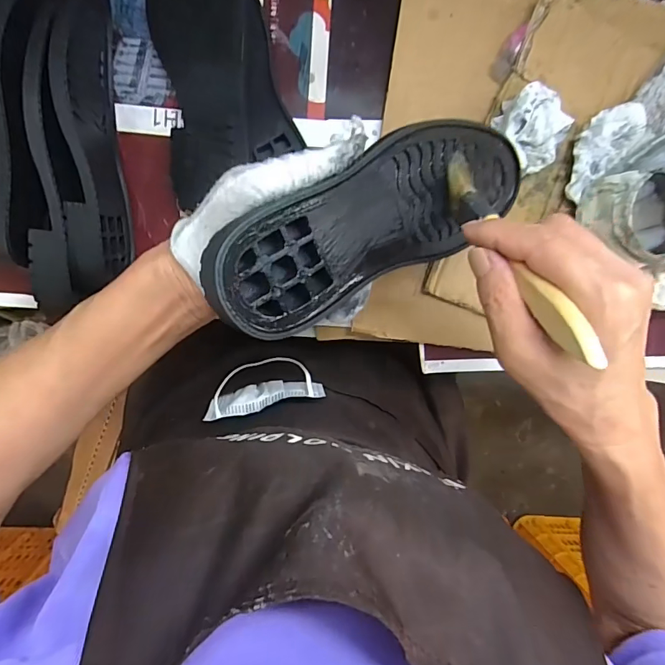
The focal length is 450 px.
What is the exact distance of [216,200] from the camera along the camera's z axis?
218mm

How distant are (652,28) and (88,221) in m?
0.491

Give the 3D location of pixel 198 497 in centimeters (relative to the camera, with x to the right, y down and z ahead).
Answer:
(-6.0, 7.4, 19.8)

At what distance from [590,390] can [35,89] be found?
0.366 metres

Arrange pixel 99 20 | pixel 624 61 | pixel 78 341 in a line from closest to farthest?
pixel 78 341
pixel 99 20
pixel 624 61

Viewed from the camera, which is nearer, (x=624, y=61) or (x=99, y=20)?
(x=99, y=20)

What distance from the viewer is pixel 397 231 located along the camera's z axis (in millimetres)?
256

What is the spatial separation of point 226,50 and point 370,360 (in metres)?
0.283

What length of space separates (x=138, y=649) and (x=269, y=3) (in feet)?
1.409

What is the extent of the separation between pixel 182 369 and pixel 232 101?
0.759 feet

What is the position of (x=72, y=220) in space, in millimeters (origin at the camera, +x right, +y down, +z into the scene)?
(-180, -77, 309)

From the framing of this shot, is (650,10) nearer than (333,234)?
No

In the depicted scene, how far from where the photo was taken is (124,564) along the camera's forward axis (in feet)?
0.568

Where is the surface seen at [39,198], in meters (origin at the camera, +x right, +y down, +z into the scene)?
(-0.197, -0.090, 0.300)

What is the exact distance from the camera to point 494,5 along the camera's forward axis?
1.196ft

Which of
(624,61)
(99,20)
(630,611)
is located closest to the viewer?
(630,611)

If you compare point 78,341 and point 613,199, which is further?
point 613,199

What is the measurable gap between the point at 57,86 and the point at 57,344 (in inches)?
6.62

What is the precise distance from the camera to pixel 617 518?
0.847 feet

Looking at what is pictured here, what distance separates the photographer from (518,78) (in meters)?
0.362

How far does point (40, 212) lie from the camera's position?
0.989 ft

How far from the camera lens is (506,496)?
1.280 meters

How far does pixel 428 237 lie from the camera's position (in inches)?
10.79
